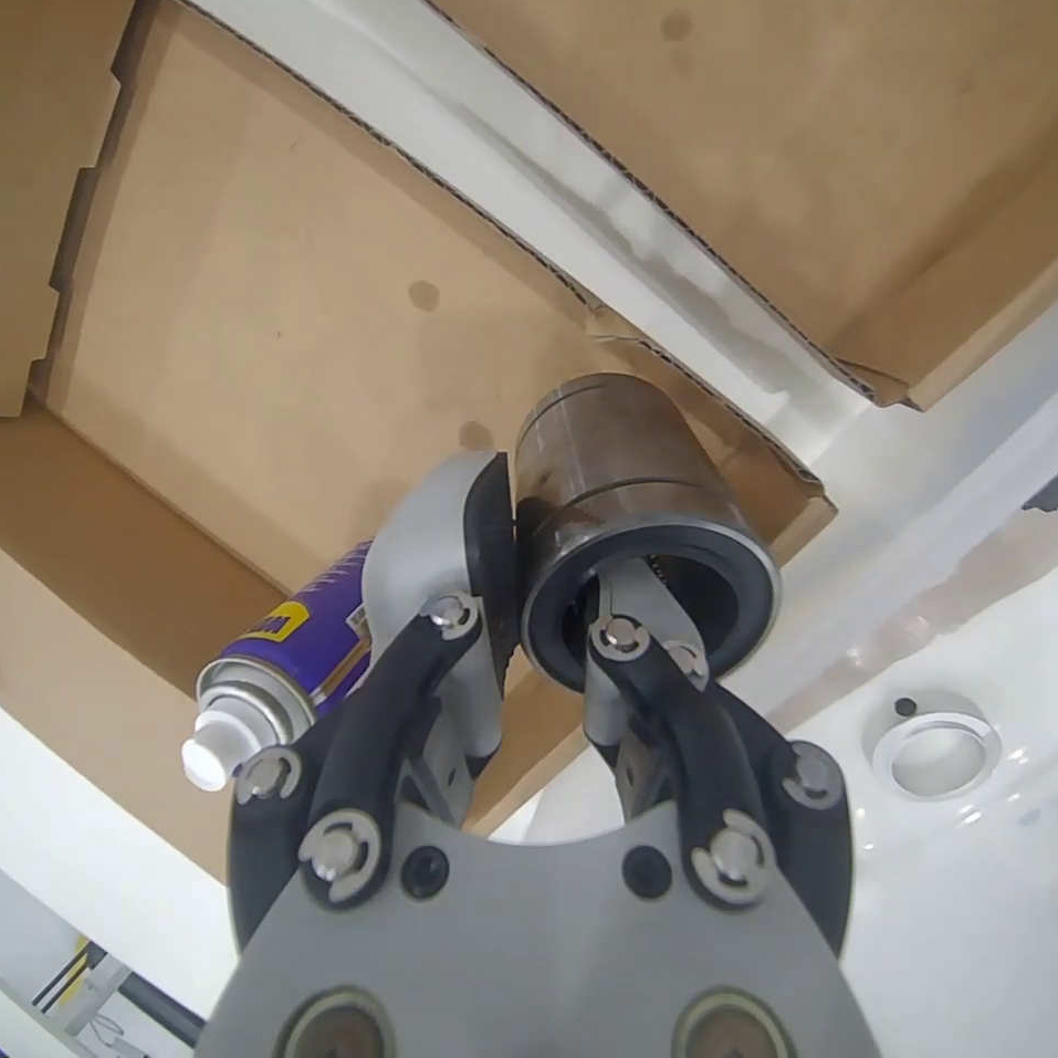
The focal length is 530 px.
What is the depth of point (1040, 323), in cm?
15.8
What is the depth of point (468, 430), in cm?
21.6
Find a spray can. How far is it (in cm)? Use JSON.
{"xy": [303, 658], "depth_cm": 16.6}
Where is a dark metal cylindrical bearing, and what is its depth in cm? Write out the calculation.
Position in the image: (617, 480)
Opposite edges: (517, 535), (748, 525)
Span in the image = √((748 - 517)² + (535 - 525)²) = 231 px
True span ≈ 4.8 cm
Distance from the camera = focal length · true span / span in the image = 530 · 4.8 / 231 = 11.0 cm
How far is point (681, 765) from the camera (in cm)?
7.1
